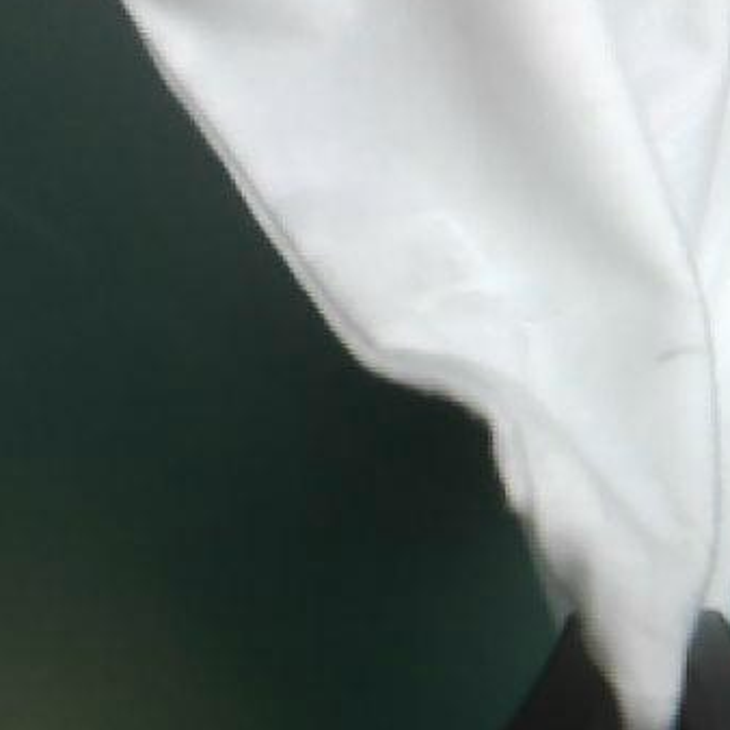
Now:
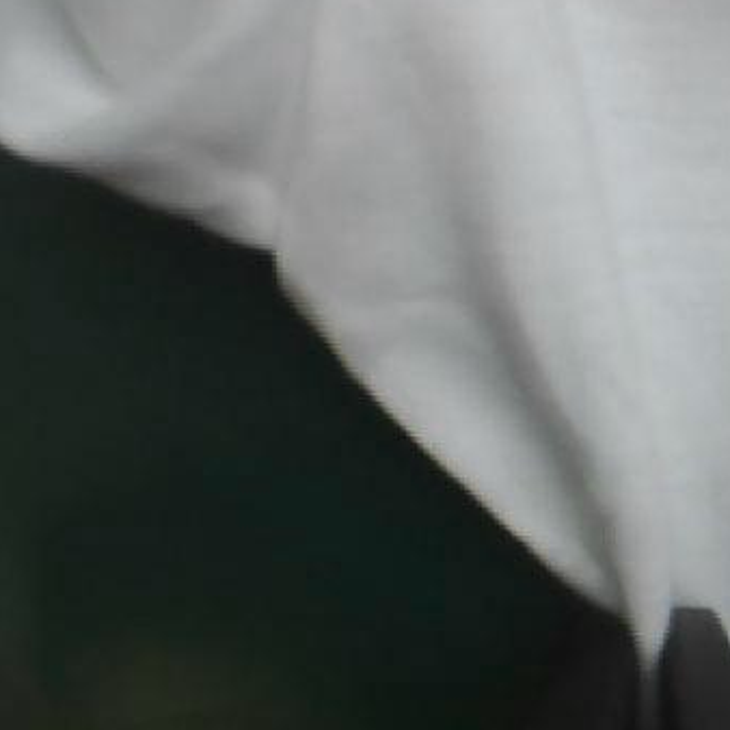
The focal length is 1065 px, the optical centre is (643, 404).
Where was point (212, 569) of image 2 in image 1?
[170, 384]
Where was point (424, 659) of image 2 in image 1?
[284, 435]
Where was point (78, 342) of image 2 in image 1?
[103, 268]
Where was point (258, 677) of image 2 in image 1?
[194, 442]
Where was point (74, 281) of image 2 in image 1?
[102, 239]
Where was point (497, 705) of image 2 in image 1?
[325, 461]
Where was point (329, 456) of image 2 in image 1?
[231, 327]
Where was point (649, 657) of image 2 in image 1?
on the gripper
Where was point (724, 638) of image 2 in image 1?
on the gripper
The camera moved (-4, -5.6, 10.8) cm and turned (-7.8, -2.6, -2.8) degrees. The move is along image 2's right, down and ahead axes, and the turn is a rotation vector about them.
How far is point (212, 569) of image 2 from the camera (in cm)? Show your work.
Match in image 1: (170, 384)
Lens distortion: small
With the camera's turn undone = (170, 384) rotated by (7.8, 2.6, 2.8) degrees = (226, 218)
Disparity in y = 218 - 569 = -351 px
Pixels from centre = 218 - 404 = -186 px
Depth = (focal length * move down - pixels from centre * move ahead) / disparity = (1065 * (-5.6) - (-186) * 10.8) / (-351) = (-5964 - (-2008.8)) / (-351) = -3955.2 / (-351) = 11.3 cm
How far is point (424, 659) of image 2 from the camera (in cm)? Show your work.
Match in image 1: (284, 435)
Lens distortion: small
With the camera's turn undone = (284, 435) rotated by (7.8, 2.6, 2.8) degrees = (337, 274)
Disparity in y = 274 - 659 = -385 px
Pixels from centre = 274 - 404 = -130 px
Depth = (focal length * move down - pixels from centre * move ahead) / disparity = (1065 * (-5.6) - (-130) * 10.8) / (-385) = (-5964 - (-1404)) / (-385) = -4560 / (-385) = 11.8 cm
